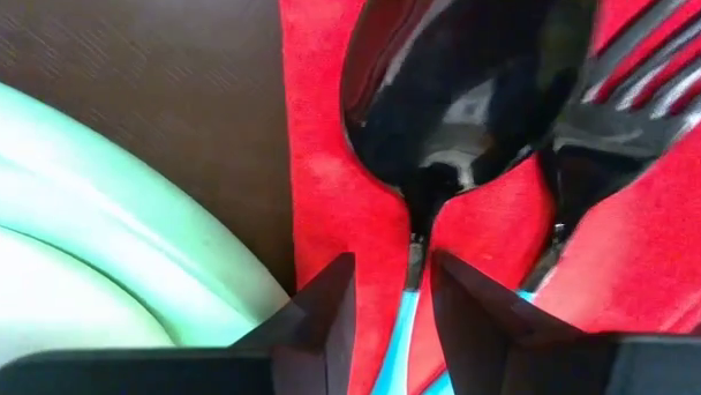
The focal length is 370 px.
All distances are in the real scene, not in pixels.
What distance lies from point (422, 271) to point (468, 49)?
61mm

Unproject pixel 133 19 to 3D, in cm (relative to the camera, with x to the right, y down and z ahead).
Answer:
(-5.2, -4.3, 9.0)

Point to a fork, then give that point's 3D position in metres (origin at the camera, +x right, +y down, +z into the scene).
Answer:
(626,98), at (0.062, -0.022, 0.082)

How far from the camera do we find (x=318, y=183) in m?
0.100

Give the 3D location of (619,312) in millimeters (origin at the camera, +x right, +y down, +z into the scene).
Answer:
(83, 35, 112)

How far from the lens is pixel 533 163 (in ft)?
0.309

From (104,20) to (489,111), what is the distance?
0.094 m

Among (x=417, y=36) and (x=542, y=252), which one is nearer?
(x=417, y=36)

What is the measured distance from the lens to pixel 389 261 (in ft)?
0.346

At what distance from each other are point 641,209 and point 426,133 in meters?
0.065

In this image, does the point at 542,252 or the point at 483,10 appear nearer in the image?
the point at 483,10

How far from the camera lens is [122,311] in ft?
0.410

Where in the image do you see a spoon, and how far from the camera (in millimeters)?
[465,86], 78 millimeters

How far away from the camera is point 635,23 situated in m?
0.075

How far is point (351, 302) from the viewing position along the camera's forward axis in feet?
0.286

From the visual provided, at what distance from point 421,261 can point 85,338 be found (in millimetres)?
104

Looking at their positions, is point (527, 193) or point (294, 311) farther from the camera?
point (527, 193)

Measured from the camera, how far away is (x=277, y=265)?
13.7cm

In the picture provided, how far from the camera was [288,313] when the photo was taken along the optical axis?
0.068 meters
